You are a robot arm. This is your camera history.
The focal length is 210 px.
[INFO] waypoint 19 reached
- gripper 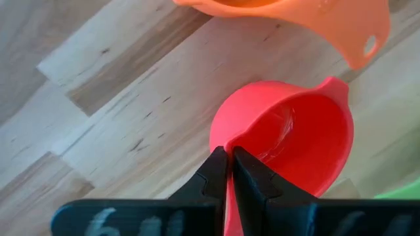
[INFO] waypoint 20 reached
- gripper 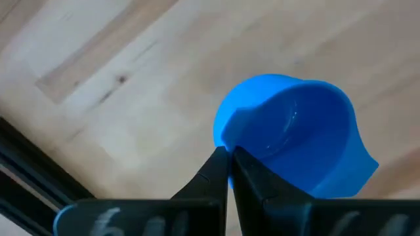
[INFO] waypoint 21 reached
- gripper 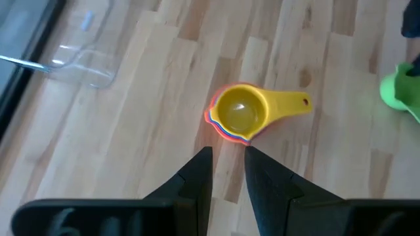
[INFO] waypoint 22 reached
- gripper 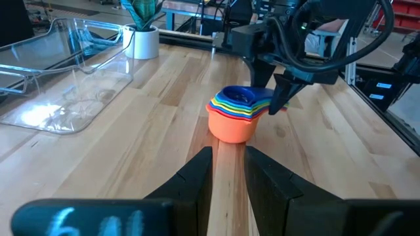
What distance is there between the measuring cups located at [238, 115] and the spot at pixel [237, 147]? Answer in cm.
approx. 6.1 cm
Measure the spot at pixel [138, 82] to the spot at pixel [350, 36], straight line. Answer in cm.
approx. 64.7 cm
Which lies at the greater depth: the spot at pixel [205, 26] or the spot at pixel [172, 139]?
the spot at pixel [205, 26]
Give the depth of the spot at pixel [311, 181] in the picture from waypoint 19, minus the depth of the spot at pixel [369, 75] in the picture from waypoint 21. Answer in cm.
-21.9 cm
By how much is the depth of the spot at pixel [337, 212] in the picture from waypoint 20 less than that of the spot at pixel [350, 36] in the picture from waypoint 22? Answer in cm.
61.9 cm
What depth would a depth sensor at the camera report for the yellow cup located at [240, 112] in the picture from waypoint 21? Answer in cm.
approx. 31.0 cm
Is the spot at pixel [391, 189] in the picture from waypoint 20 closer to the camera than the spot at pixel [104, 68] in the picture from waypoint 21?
yes
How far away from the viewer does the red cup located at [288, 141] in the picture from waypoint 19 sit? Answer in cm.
approx. 15.3 cm
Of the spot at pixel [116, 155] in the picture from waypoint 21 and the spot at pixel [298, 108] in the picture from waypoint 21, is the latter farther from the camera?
no
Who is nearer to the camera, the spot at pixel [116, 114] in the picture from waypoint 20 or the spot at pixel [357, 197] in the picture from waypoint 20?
the spot at pixel [116, 114] in the picture from waypoint 20
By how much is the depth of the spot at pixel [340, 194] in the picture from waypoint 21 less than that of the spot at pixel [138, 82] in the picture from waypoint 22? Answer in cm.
16.5 cm
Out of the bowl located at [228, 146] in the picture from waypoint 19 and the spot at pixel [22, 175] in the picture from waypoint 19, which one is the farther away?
the spot at pixel [22, 175] in the picture from waypoint 19
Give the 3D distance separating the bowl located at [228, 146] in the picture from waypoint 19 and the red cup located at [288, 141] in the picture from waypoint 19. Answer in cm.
approx. 7.0 cm
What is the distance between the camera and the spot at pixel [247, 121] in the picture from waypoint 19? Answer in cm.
approx. 10.2 cm
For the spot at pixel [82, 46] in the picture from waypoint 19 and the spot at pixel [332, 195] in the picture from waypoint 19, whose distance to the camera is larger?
the spot at pixel [332, 195] in the picture from waypoint 19
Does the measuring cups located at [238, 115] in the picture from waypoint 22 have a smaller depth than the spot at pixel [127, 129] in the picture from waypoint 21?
yes
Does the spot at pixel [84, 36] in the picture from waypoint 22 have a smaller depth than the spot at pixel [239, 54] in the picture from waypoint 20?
no
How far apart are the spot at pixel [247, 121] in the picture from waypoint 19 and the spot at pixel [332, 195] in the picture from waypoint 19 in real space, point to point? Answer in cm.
approx. 15.5 cm
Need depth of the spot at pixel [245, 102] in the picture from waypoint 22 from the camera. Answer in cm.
approx. 31.8 cm
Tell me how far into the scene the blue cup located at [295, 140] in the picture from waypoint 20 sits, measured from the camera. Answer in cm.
approx. 14.7 cm
